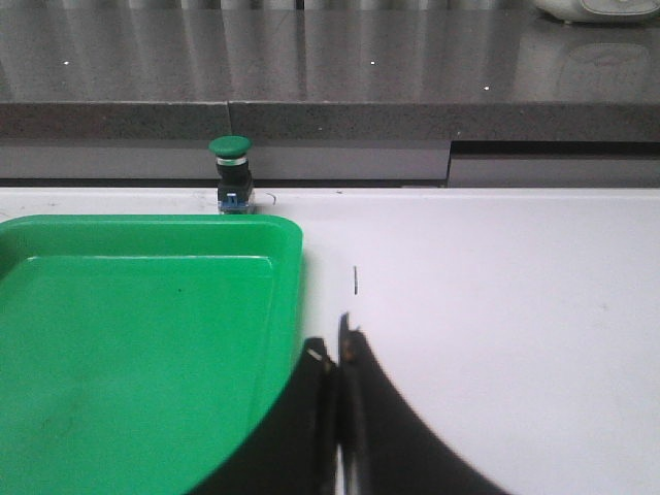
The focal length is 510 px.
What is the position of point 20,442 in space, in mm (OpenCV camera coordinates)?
(-166, 112, 277)

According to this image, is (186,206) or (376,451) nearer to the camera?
(376,451)

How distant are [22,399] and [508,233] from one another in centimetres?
39.3

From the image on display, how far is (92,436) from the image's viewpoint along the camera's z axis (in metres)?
0.28

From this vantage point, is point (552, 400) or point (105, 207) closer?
point (552, 400)

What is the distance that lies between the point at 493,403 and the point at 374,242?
0.18 m

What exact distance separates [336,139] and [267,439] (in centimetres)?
46.0

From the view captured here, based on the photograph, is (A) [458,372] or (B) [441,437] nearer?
(B) [441,437]

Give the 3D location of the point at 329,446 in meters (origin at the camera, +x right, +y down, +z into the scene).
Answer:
(0.000, 0.035, 0.084)

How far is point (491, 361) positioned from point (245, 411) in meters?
0.16

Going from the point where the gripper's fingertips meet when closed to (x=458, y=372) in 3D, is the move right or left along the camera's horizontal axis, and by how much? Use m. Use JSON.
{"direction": "right", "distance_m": 0.080}

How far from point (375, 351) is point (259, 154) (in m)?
0.27

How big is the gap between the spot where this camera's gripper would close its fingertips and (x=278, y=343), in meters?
0.19

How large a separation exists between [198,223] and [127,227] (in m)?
0.06

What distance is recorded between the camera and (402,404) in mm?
84

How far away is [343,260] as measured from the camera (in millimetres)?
429

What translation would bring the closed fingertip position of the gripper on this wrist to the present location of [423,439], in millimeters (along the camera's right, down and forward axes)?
(11, -3, -43)

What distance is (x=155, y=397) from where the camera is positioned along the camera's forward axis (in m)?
0.30

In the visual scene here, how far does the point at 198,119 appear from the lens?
1.658 ft

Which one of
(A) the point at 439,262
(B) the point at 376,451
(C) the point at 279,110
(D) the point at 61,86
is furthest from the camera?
(D) the point at 61,86

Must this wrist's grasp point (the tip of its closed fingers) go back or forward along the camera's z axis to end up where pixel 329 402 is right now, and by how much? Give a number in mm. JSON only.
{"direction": "back", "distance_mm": 29}

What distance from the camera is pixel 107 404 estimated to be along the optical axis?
30.0cm

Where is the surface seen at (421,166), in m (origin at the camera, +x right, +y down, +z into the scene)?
(0.101, -0.074, 0.541)

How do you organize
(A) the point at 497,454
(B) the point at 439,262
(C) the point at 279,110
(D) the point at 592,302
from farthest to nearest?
(C) the point at 279,110
(B) the point at 439,262
(D) the point at 592,302
(A) the point at 497,454

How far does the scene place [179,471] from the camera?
264mm

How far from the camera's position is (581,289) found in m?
0.39

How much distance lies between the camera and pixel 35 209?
50.9cm
